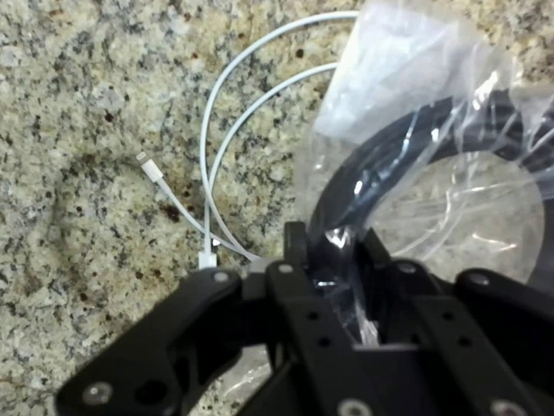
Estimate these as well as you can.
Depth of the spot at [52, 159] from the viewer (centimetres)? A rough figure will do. 25
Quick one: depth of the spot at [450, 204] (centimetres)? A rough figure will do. 27
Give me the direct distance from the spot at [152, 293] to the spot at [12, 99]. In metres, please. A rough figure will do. 0.14
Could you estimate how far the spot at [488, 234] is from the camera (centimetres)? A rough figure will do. 27
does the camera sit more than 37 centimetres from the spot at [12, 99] no
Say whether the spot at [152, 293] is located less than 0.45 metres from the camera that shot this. yes
